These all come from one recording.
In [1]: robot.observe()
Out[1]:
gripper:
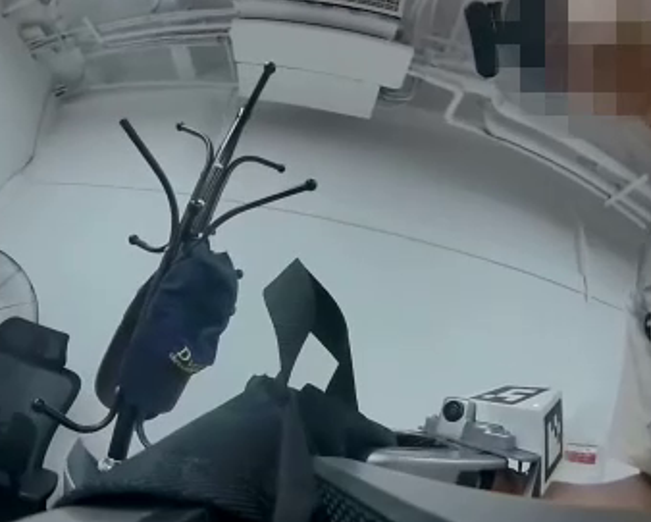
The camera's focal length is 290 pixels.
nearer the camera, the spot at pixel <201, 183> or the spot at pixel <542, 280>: the spot at pixel <201, 183>
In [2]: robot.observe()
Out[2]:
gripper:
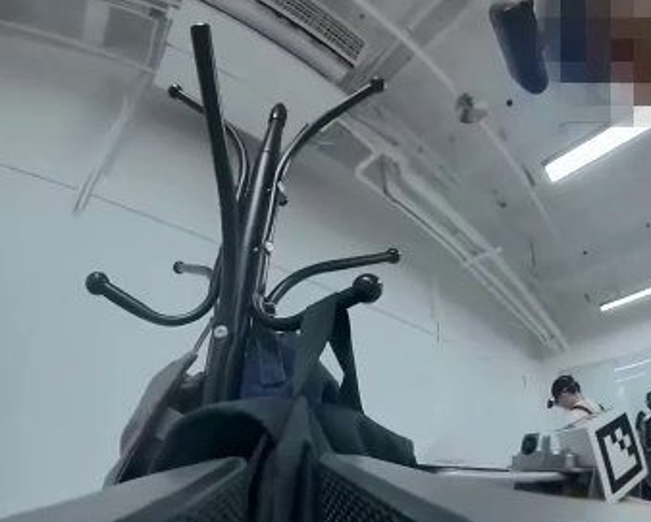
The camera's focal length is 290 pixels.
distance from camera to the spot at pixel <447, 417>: 2.1 meters
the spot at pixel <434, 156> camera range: 2.2 meters
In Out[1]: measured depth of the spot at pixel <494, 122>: 1.6 meters
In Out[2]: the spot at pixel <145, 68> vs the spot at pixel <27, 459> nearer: the spot at pixel <27, 459>
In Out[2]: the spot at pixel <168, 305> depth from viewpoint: 1.1 meters
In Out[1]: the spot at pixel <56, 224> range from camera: 1.5 meters
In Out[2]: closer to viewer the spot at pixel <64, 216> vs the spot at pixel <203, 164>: the spot at pixel <64, 216>
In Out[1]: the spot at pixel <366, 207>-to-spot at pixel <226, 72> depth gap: 0.3 meters
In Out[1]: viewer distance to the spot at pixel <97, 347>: 1.2 meters
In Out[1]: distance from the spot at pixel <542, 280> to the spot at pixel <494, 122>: 1.0 meters
